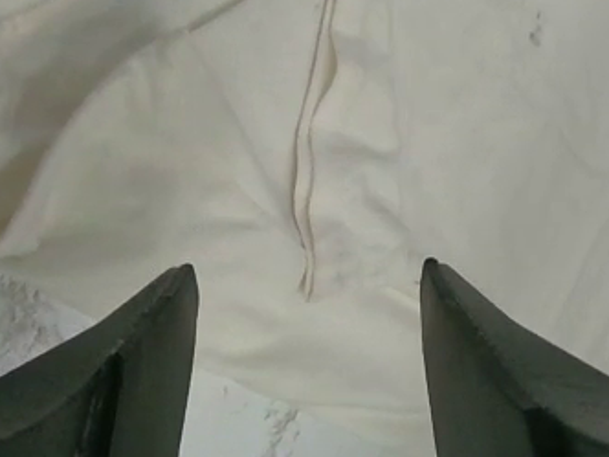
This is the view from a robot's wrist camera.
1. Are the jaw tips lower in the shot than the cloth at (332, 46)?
Yes.
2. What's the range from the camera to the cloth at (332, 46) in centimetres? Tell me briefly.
The range from the camera to the cloth at (332, 46) is 32.5 centimeters.
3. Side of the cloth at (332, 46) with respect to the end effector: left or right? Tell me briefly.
From the hand's current position, the cloth at (332, 46) is to the right.
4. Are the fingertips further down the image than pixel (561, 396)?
No.
